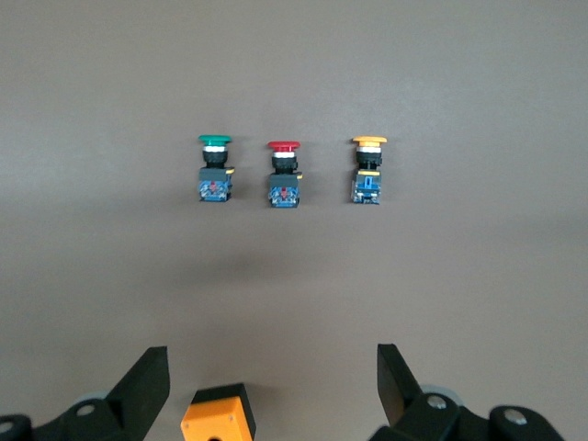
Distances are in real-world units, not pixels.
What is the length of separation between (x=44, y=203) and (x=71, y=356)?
22.2 cm

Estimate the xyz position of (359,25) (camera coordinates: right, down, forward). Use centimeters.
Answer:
(7.3, -22.7, 40.8)

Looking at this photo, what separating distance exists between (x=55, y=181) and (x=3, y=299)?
7.54 inches

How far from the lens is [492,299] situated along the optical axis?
0.464m

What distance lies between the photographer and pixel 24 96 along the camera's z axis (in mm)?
439

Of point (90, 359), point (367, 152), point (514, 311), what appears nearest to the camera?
point (367, 152)

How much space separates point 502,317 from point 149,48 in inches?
22.15

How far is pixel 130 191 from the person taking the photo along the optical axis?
0.457m

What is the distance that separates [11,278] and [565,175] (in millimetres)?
737

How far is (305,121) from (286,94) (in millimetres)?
40

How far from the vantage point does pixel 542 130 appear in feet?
1.383

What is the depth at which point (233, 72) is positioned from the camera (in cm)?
42.4

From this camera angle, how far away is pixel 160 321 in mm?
489

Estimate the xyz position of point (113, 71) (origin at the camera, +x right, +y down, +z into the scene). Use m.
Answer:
(-0.223, -0.184, 0.429)

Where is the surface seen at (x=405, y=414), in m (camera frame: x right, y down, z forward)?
(0.031, 0.055, 0.101)

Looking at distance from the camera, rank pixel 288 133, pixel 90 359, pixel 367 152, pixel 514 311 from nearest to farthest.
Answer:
pixel 367 152 → pixel 288 133 → pixel 514 311 → pixel 90 359

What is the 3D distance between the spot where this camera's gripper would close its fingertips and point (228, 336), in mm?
350

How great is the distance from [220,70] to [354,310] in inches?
13.68

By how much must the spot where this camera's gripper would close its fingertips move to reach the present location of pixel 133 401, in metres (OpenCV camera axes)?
(-0.043, 0.000, -0.046)

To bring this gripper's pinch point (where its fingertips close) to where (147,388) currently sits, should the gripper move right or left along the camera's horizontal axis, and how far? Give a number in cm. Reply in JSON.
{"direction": "left", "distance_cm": 4.3}

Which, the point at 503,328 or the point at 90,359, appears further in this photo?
the point at 90,359

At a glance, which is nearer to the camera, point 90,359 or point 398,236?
point 398,236

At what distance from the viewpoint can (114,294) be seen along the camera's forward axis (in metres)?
0.485

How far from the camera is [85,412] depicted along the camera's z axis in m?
0.101

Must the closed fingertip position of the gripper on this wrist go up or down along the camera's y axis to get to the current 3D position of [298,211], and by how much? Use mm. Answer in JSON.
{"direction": "up", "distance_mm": 73}

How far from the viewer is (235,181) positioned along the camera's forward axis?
17.68 inches
